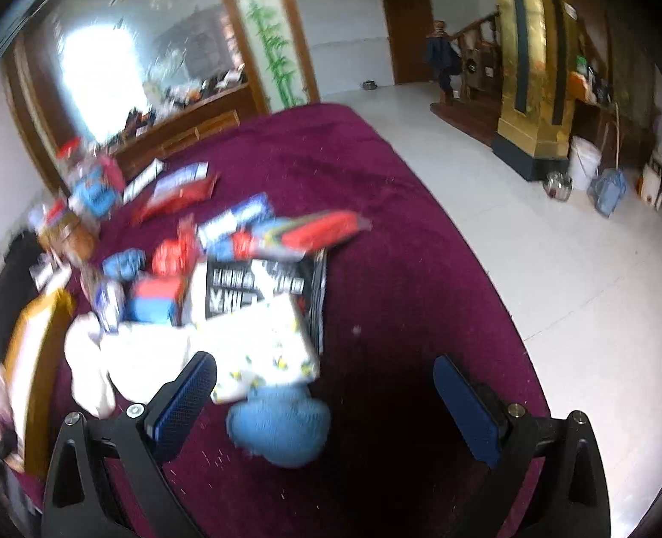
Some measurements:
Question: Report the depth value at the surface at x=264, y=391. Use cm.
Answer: about 13.5 cm

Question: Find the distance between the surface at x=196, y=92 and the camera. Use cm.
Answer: about 93.7 cm

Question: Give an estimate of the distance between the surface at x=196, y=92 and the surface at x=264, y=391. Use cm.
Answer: about 137.3 cm

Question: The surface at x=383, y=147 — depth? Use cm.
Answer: about 35.9 cm

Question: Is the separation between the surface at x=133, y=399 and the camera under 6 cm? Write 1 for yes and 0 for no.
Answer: 0

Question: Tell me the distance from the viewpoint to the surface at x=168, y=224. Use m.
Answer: about 0.346 m

